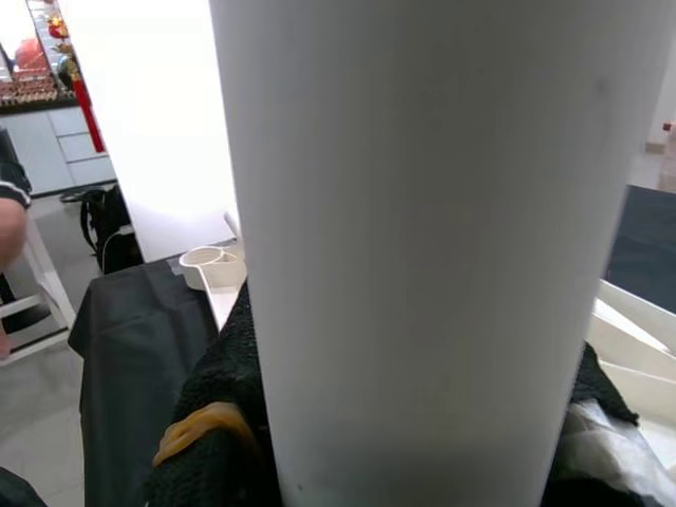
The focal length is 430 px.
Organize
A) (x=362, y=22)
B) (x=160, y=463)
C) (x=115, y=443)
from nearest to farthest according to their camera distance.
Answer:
(x=362, y=22), (x=160, y=463), (x=115, y=443)

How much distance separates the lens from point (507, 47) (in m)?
0.042

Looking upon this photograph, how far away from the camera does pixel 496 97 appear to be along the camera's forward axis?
1.73 inches

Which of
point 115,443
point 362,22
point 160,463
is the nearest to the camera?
point 362,22

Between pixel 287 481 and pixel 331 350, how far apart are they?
2.6cm

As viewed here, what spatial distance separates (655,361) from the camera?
0.991 feet

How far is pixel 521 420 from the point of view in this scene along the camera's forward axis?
0.060m

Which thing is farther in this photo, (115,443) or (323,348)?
(115,443)

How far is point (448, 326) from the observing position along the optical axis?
0.173 feet

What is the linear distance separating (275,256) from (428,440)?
34 millimetres

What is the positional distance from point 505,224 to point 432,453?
0.035m

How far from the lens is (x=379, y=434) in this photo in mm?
61

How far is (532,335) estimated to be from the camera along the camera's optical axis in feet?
0.179

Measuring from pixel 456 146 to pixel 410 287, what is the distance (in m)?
0.017

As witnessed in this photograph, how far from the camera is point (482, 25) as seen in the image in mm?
42

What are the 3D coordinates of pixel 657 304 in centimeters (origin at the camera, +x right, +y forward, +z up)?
(29.1, 38.8, -5.2)

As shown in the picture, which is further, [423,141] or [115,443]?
[115,443]

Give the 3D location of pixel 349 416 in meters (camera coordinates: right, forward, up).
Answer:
(0.002, 0.060, -0.024)

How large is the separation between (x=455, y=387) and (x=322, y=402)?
19 mm

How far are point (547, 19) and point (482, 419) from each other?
4.9cm

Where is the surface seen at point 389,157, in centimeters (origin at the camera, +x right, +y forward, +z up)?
(0.6, 4.7, 1.0)

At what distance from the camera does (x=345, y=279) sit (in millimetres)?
53

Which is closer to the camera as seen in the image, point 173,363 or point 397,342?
point 397,342
